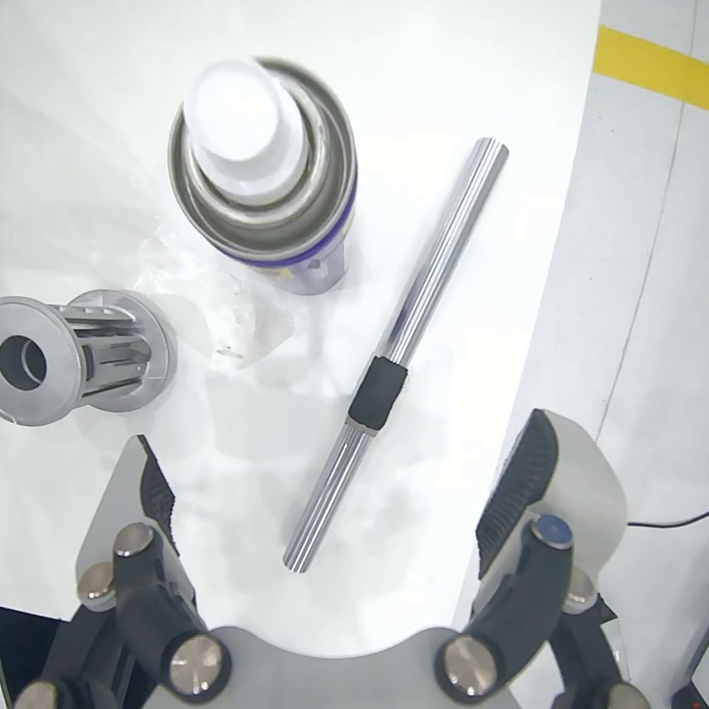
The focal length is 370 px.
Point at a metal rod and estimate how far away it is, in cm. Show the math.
Location: (399, 356)
Opposite edges: (292, 570), (497, 141)
Span in the image = √((497 − 292)² + (570 − 141)²) = 475 px
Real span ≈ 23.5 cm
Depth = focal length × real span ÷ span in the image = 370 × 23.5 ÷ 475 = 18.3 cm
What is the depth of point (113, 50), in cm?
15.7
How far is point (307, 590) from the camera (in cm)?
22.2
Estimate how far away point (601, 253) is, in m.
0.745
